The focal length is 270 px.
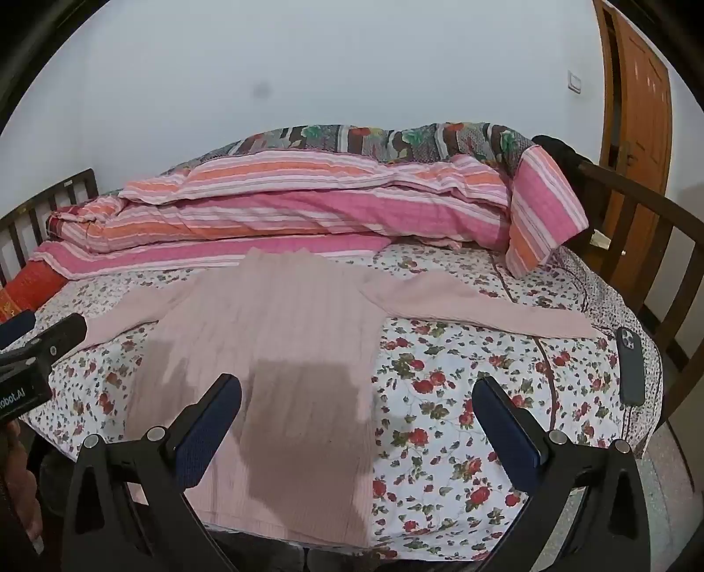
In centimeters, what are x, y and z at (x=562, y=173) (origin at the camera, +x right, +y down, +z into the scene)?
(46.9, -28.9, 44.0)

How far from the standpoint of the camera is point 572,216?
1.346 ft

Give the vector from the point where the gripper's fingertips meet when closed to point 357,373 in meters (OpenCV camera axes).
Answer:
(-0.001, 0.049, 0.177)

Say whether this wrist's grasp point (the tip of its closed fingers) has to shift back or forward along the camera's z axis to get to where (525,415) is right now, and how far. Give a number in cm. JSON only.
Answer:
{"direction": "back", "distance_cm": 5.5}

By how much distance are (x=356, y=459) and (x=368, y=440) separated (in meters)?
0.024

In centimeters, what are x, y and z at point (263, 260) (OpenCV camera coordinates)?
(-19.5, -8.1, 53.9)

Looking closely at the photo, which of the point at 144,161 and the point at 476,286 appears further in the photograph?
the point at 144,161

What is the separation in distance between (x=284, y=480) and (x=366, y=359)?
0.170 m

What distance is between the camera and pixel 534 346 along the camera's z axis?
1.093 feet

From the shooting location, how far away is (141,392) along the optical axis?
262mm

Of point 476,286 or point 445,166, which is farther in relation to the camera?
point 445,166

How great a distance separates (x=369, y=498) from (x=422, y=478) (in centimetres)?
5.9

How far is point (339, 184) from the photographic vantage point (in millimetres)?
560

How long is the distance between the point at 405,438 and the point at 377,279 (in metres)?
0.301

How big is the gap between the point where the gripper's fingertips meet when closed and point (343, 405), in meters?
0.167

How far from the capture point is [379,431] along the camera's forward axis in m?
0.259

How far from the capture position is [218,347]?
33.1 cm

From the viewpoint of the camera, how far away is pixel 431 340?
0.355m

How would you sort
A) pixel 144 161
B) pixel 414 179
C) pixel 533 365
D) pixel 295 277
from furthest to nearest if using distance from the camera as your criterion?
1. pixel 144 161
2. pixel 414 179
3. pixel 295 277
4. pixel 533 365

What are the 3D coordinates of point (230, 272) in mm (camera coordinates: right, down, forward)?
(-259, -55, 511)

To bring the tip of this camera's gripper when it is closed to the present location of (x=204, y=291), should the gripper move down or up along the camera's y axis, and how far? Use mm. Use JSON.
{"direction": "up", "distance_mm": 51}

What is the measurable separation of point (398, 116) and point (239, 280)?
618 millimetres

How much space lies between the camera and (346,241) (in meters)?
0.607

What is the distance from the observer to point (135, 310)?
399 mm

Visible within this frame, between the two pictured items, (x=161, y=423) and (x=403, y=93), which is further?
(x=403, y=93)

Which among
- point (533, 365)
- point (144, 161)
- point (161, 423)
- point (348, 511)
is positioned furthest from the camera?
point (144, 161)

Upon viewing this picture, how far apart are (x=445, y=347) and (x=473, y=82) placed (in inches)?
31.13
